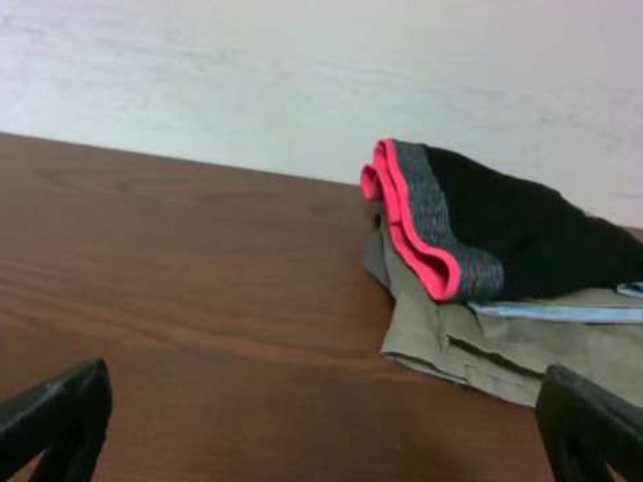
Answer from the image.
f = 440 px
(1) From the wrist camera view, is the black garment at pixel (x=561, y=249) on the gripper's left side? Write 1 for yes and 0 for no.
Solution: 0
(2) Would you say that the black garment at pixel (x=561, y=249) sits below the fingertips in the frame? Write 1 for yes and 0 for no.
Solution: 0.
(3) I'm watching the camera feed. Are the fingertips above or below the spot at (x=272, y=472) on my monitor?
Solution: Above.
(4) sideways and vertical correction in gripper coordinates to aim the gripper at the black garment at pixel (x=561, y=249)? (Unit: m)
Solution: 0.207 metres right, 0.095 metres down.
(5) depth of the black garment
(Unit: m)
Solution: 0.381 metres.
